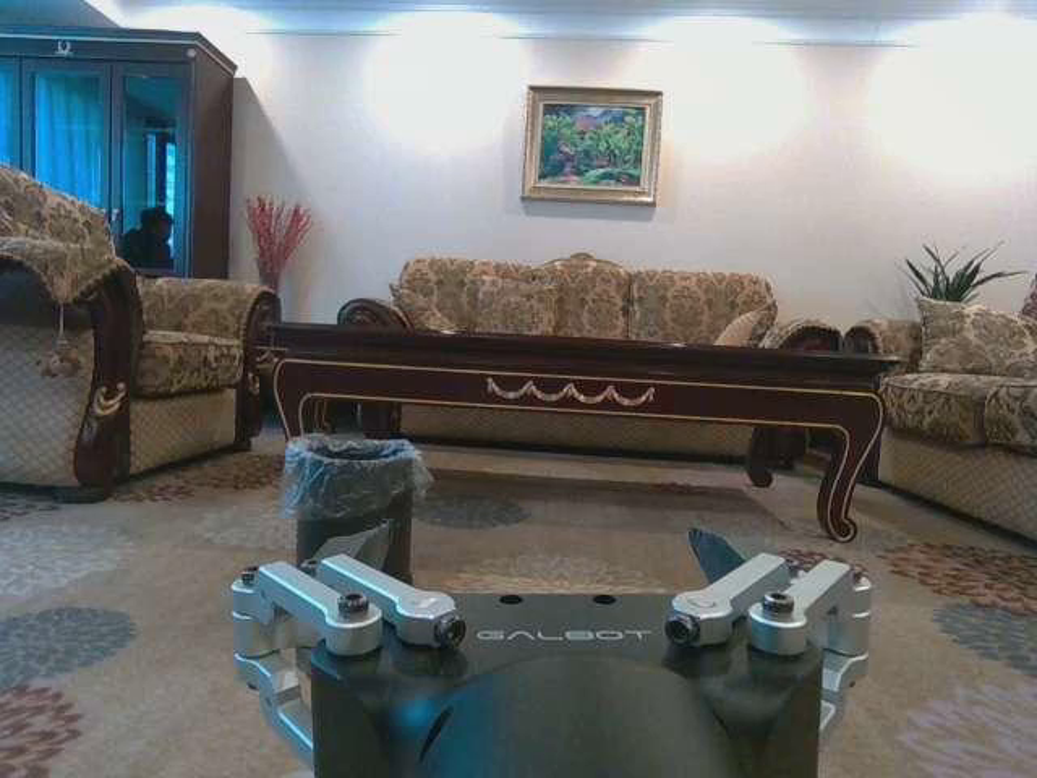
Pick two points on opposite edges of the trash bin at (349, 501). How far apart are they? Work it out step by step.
True span ≈ 23.4 cm
Endpoints: (283, 490), (410, 511)
Span in the image = √((410 - 283)² + (511 - 490)²) = 129 px
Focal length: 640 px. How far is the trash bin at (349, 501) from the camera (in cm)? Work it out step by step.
Distance from the camera = focal length · true span / span in the image = 640 · 23.4 / 129 = 116.1 cm
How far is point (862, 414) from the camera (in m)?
1.693
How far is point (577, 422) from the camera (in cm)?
287.5
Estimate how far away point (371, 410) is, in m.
2.448
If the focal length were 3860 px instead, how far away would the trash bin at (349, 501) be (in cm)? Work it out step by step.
Distance from the camera = focal length · true span / span in the image = 3860 · 23.4 / 129 = 700.2 cm
